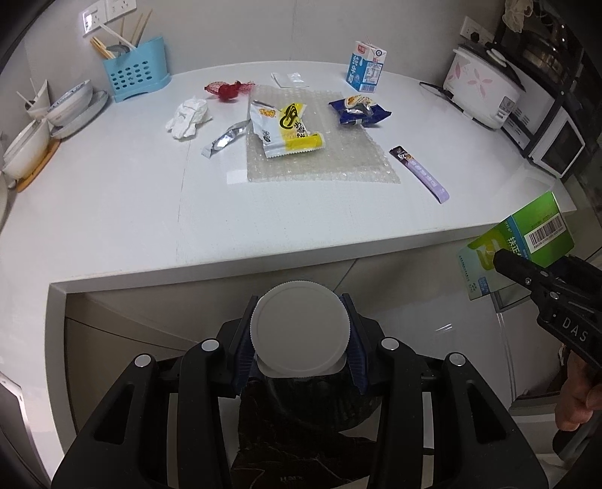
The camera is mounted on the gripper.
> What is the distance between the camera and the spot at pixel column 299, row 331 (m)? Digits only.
0.081
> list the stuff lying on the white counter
wrappers, crumpled tissue, bubble wrap, small blue and white box, purple stick packet, bowls, blue basket, rice cooker
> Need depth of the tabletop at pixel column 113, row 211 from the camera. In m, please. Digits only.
0.208
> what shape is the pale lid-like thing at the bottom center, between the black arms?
It's round, like a flat disc.
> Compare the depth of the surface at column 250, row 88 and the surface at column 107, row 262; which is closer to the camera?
surface at column 107, row 262
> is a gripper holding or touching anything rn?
the one on the right has a green carton
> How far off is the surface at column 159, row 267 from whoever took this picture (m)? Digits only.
0.185
